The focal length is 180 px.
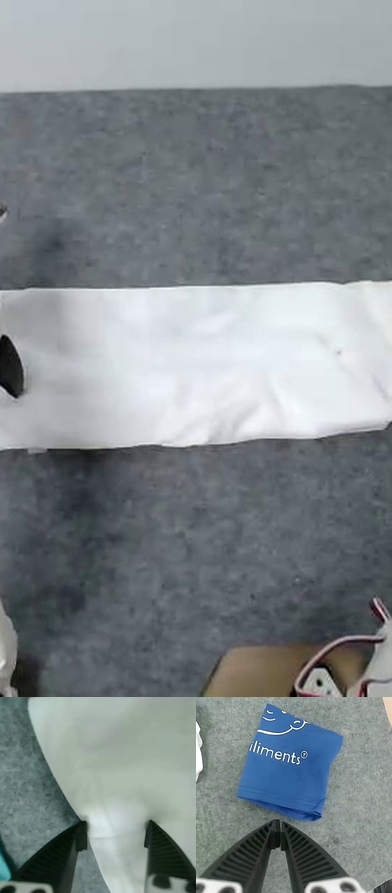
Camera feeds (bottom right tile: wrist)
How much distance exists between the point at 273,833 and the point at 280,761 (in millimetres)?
179

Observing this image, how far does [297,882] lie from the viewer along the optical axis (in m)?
0.080

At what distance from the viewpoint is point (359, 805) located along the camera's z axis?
0.345 meters

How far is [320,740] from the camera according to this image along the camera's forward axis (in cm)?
30.4

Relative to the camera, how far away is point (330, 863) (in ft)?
0.296

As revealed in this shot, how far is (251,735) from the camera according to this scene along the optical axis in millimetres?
299

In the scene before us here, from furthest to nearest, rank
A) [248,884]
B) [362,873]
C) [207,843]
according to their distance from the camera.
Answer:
[362,873] > [207,843] > [248,884]

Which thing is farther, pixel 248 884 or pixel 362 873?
pixel 362 873

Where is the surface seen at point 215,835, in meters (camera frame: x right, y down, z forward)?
(-0.117, 0.060, 0.274)

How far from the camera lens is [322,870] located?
86 millimetres

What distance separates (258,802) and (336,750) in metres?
0.154

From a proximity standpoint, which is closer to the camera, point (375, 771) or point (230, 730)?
point (230, 730)

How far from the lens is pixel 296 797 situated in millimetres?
281

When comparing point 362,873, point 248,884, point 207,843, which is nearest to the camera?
point 248,884

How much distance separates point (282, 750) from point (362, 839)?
8.34 inches

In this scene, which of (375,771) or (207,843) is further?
(375,771)

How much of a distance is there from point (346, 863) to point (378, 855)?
0.228ft

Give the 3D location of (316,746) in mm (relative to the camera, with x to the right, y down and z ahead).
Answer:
(36, -80, 301)

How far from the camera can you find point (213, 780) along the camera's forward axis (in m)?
0.279

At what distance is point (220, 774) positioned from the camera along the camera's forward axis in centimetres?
28.1

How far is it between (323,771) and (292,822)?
97 mm

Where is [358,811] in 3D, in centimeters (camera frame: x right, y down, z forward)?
(11.9, 3.1, 34.2)

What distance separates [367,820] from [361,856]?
0.066 meters
